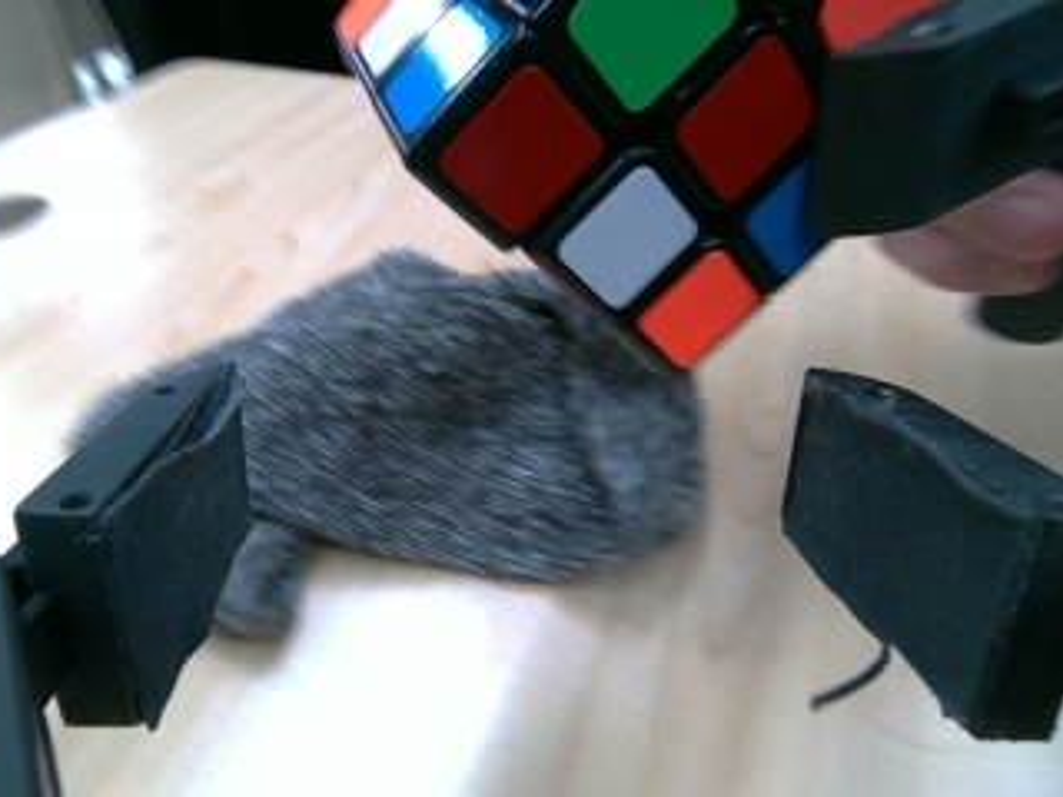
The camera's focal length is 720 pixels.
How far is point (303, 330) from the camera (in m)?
0.195
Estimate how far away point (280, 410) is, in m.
0.192
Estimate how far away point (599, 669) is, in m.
0.178
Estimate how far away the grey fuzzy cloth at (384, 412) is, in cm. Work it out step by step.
Real size ≈ 8.2 cm
Opposite edges: (358, 271), (413, 561)
Size in pixels = √((413 − 358)² + (561 − 271)²) = 295 px
Depth = focal length × real size / size in pixels = 720 × 8.2 / 295 = 20.0 cm
